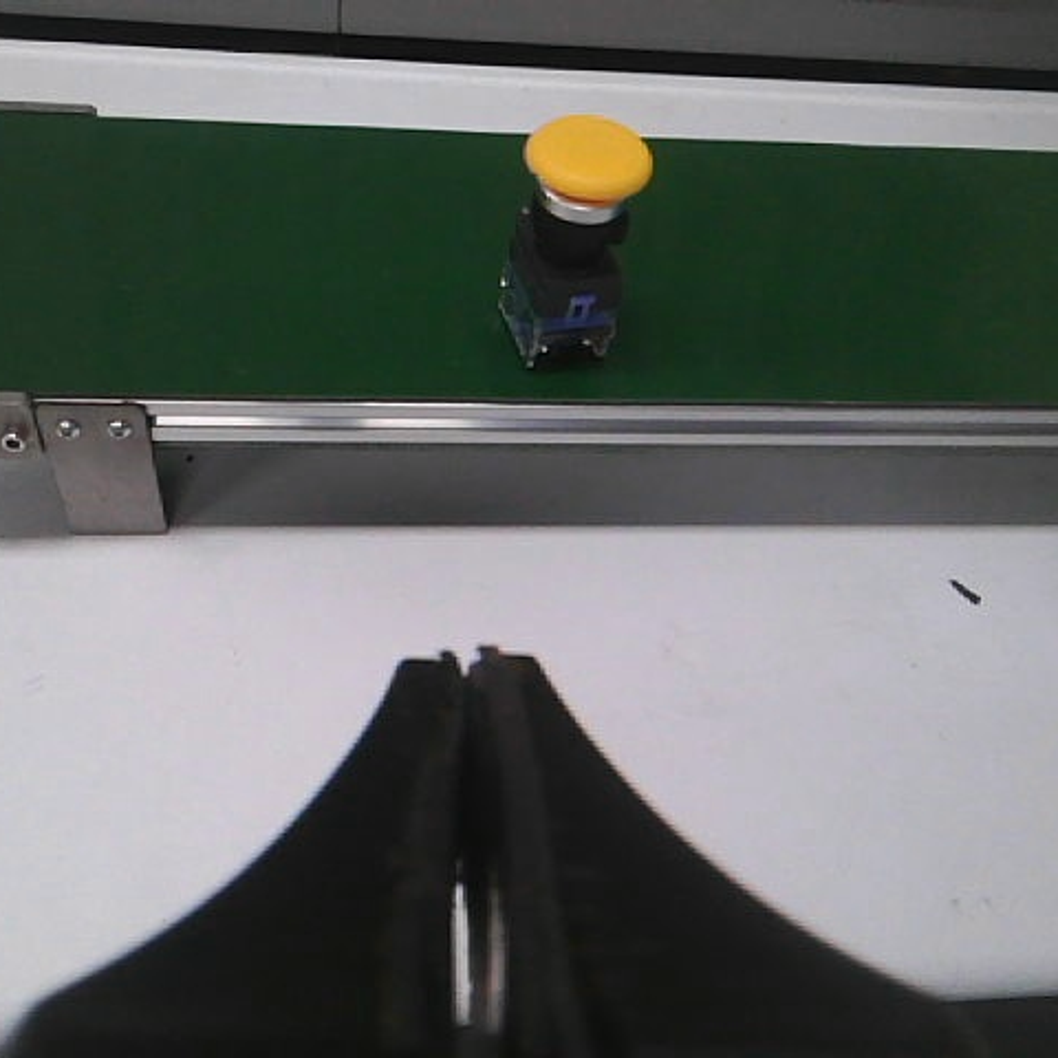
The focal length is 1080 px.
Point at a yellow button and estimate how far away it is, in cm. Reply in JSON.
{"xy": [591, 159], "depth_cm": 32.5}
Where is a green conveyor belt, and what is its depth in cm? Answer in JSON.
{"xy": [45, 254], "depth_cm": 37.9}
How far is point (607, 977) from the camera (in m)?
0.062
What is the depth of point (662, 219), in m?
0.423
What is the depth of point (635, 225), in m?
0.419
